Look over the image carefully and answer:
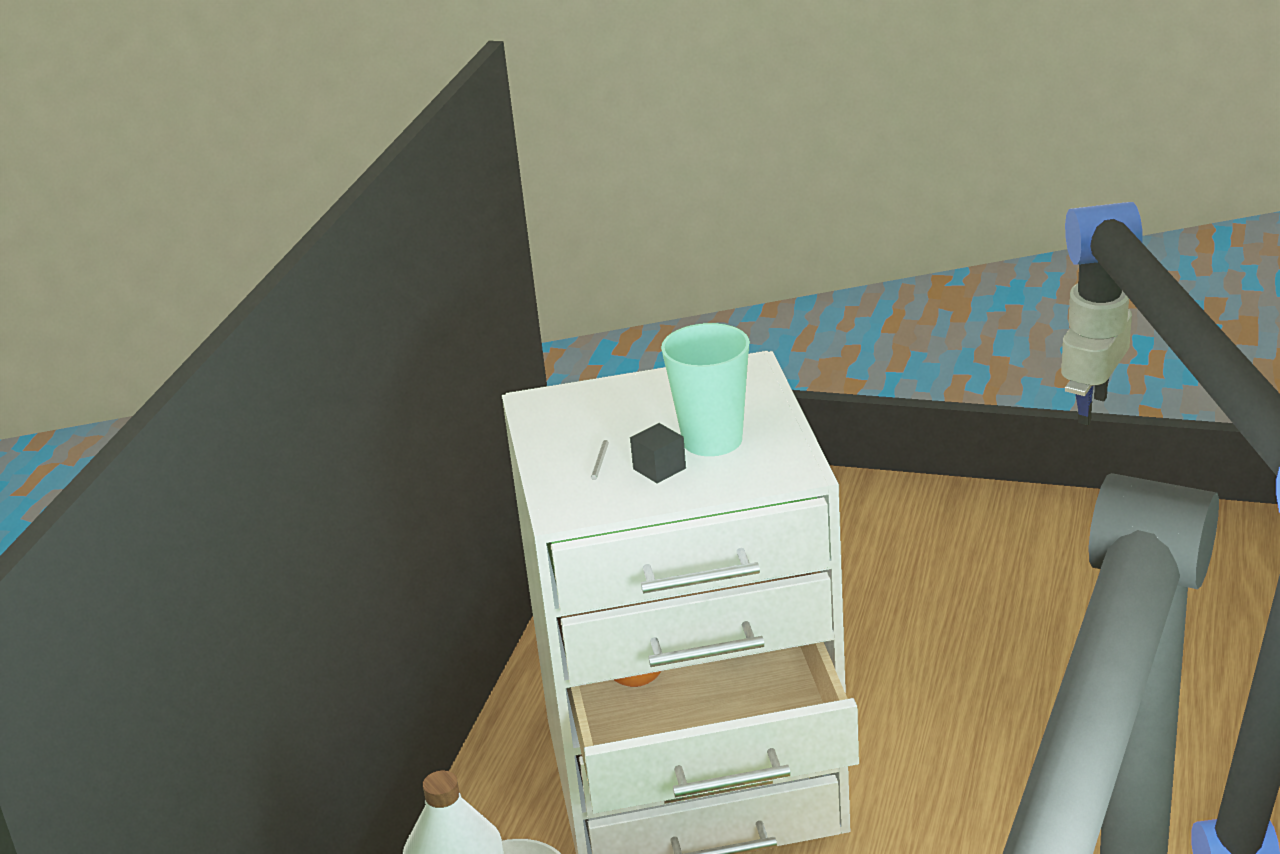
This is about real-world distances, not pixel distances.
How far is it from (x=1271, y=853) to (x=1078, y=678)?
602 mm

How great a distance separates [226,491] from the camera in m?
1.815

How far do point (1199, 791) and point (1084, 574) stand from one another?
392mm

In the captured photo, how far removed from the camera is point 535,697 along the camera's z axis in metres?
2.224

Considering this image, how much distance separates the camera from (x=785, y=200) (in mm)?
4766

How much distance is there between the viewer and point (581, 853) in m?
1.943

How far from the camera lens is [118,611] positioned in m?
1.648

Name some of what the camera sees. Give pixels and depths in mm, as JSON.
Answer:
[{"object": "block", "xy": [658, 453], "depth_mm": 1778}]

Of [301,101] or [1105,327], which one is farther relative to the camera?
[301,101]

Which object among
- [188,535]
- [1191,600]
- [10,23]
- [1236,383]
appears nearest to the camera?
[1236,383]

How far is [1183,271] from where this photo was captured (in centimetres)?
485.8

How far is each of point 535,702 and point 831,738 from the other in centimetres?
52.0

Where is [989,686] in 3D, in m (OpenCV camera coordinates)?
(0.398, 0.295, 2.173)

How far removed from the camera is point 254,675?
190.0cm

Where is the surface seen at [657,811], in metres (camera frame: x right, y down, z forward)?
(0.018, 0.388, 1.925)

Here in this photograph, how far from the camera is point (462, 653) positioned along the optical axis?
2.444 metres

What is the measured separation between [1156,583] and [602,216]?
3473 mm

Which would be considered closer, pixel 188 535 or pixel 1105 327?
pixel 188 535
